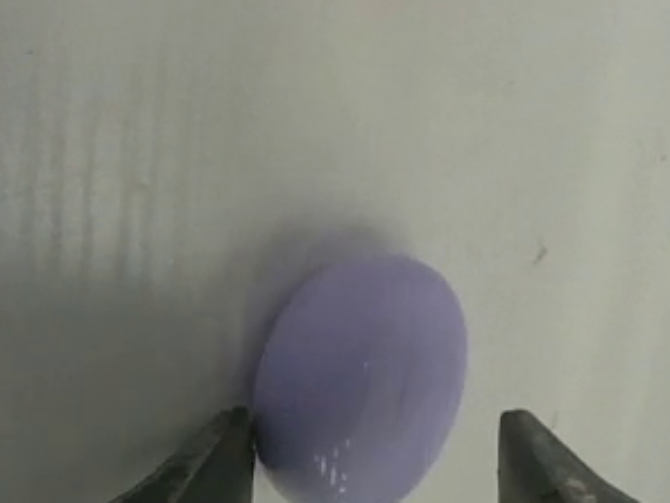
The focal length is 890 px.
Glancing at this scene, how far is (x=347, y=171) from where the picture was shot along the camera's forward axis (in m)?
0.156

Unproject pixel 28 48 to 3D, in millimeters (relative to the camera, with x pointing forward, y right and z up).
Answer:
(109, -36, 24)

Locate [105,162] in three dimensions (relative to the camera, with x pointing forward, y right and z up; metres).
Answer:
(0.120, -0.030, 0.012)

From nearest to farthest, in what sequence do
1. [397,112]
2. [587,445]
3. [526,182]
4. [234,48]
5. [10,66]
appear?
[10,66], [234,48], [397,112], [526,182], [587,445]

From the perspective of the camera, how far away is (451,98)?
17.4 cm

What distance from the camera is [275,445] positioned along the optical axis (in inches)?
5.65

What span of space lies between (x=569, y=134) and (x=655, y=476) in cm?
16.5

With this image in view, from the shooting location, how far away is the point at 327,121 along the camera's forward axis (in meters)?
0.150

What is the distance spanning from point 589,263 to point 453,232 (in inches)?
2.67

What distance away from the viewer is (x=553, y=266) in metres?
0.221

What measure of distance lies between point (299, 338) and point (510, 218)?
0.248ft

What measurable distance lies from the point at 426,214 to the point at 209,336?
0.184 feet

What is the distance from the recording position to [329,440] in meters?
0.140

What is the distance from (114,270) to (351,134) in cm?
5.1

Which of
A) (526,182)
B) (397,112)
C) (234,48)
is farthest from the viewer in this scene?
(526,182)

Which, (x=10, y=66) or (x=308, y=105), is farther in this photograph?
(x=308, y=105)

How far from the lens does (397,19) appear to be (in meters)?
0.157

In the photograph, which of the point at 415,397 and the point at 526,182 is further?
the point at 526,182

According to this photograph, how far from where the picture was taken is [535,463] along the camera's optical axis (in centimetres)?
11.4

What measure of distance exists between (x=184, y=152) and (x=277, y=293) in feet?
0.102

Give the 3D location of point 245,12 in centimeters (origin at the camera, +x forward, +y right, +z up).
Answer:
(13.3, -1.3, 3.5)

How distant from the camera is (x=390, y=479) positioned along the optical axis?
5.87 inches

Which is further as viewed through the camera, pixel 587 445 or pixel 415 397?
pixel 587 445
